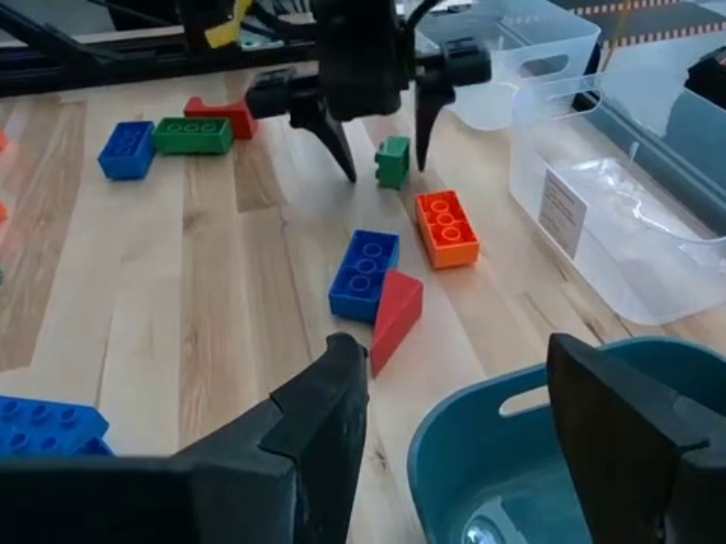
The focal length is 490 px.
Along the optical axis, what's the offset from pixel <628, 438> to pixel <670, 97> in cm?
About 31.1 centimetres
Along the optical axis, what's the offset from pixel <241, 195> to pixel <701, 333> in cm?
About -13.4 centimetres
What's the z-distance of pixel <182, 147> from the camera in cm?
About 47.1 centimetres
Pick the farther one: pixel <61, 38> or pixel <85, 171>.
Pixel <61, 38>
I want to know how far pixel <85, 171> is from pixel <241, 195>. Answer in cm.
About 15.4 centimetres
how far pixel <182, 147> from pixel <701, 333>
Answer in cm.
About 44.7 centimetres
